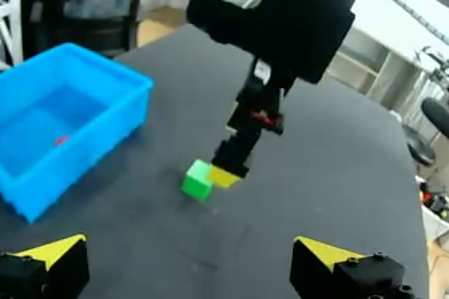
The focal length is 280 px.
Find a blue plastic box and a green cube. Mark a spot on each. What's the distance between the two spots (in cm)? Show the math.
Blue plastic box: at (39, 123), depth ~ 35.2 cm
Green cube: at (197, 184), depth ~ 31.6 cm
Gap across the image ~ 22.9 cm
Depth gap = 35.2 - 31.6 = 3.6 cm
Distance = sqrt(gap across the image**2 + depth gap**2) = sqrt(22.9**2 + 3.6**2) = 23.2 cm
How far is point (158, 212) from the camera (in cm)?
30.1
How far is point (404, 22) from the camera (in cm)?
214.7
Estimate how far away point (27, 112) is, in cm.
36.0
